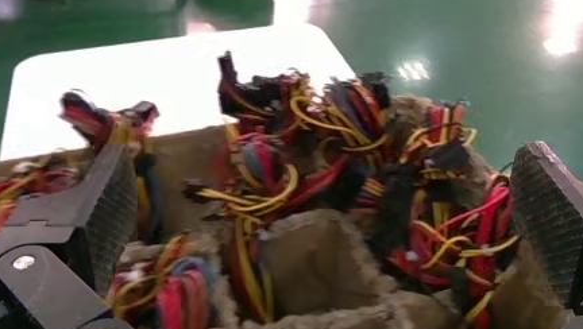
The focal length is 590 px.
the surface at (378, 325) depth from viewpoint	0.351 m.
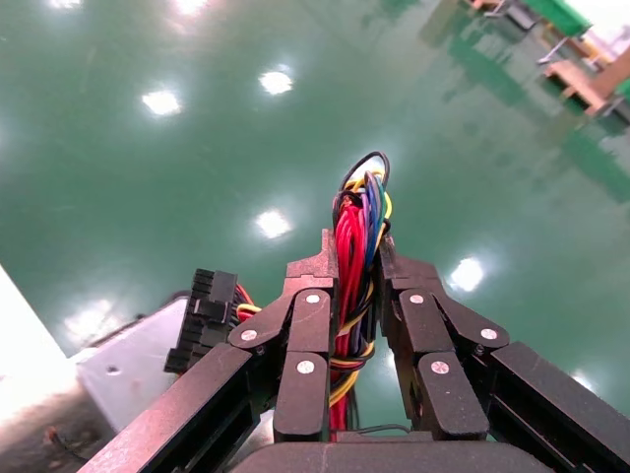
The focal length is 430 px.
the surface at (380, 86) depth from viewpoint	2.762 m.
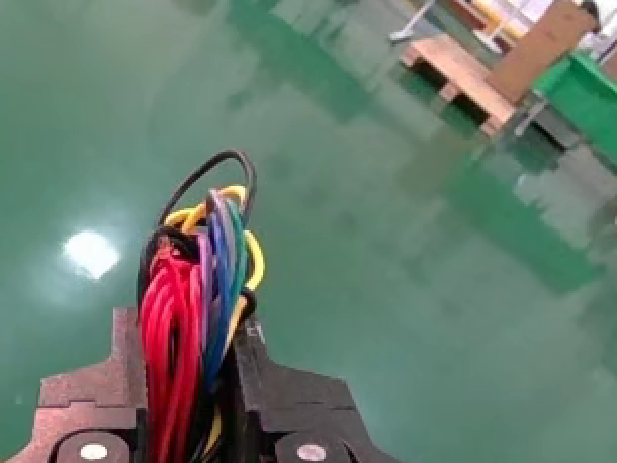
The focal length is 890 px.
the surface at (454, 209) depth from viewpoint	4.551 m.
